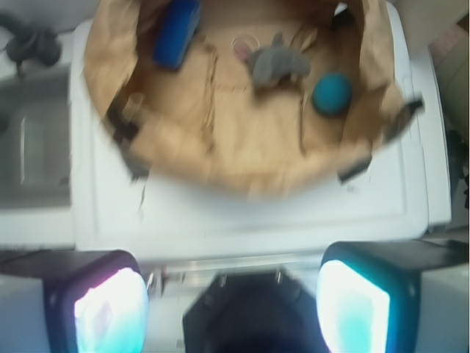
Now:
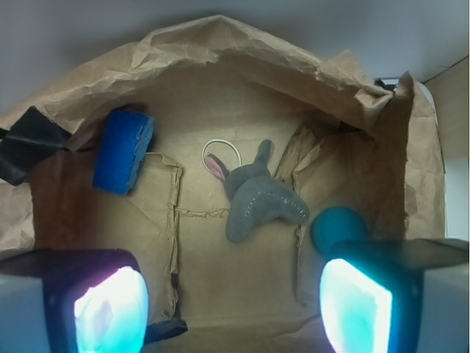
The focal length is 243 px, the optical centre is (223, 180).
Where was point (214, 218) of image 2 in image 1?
[240, 90]
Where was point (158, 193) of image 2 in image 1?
[198, 71]
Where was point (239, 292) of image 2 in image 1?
[258, 144]
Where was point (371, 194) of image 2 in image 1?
[355, 69]
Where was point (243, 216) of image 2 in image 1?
[264, 65]
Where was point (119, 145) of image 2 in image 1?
[176, 23]
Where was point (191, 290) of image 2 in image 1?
[222, 143]
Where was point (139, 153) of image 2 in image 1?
[189, 33]
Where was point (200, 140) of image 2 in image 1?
[230, 34]
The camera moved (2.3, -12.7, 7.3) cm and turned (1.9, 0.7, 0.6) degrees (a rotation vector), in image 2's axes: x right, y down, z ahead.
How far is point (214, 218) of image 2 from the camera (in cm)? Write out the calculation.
Same point in image 1: (240, 90)
Lens distortion: small
With the camera's turn undone = (240, 90) rotated by (-1.9, -0.7, -0.6) degrees = (236, 99)
Parallax in y = 99 - 218 = -119 px
Pixels from centre = 99 - 180 = -81 px
Depth = (focal length · move down - pixels from centre · move ahead) / parallax = (243 · (-12.7) - (-81) · 7.3) / (-119) = (-3086.1 - (-591.3)) / (-119) = -2494.8 / (-119) = 21.0 cm
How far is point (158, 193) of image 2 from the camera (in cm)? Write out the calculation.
Same point in image 1: (198, 71)
Lens distortion: small
With the camera's turn undone = (198, 71) rotated by (-1.9, -0.7, -0.6) degrees = (194, 81)
Parallax in y = 81 - 193 = -112 px
Pixels from centre = 81 - 180 = -99 px
Depth = (focal length · move down - pixels from centre · move ahead) / parallax = (243 · (-12.7) - (-99) · 7.3) / (-112) = (-3086.1 - (-722.7)) / (-112) = -2363.4 / (-112) = 21.1 cm
